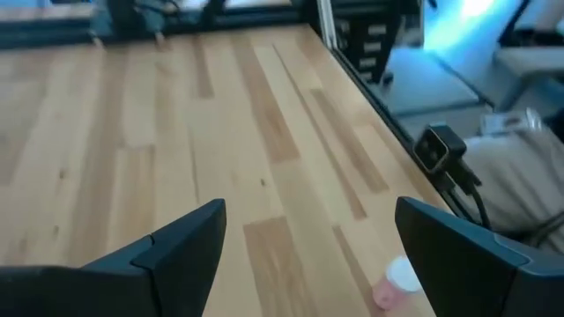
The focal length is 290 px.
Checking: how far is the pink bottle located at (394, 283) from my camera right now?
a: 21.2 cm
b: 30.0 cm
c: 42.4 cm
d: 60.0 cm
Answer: a: 21.2 cm
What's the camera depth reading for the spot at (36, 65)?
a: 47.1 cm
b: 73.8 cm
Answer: a: 47.1 cm
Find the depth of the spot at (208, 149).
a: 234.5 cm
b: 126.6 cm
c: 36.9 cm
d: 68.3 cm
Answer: c: 36.9 cm
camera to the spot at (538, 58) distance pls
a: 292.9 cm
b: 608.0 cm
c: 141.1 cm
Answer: c: 141.1 cm
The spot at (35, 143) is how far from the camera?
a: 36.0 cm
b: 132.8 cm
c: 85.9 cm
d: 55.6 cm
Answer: a: 36.0 cm
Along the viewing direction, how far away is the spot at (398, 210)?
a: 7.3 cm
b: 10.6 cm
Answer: b: 10.6 cm
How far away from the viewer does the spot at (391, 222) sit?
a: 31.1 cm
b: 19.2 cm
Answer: a: 31.1 cm
